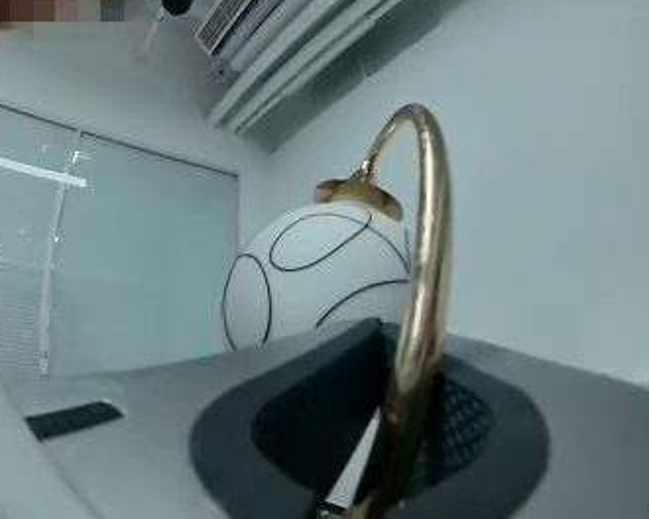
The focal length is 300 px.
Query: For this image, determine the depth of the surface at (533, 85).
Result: 88.0 cm
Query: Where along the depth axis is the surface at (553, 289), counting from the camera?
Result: 88.9 cm
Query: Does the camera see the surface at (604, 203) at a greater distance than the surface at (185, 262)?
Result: no
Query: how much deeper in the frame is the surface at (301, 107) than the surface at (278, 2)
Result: 79.2 cm
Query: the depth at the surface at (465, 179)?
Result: 112.8 cm
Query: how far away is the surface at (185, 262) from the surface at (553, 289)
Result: 182.9 cm
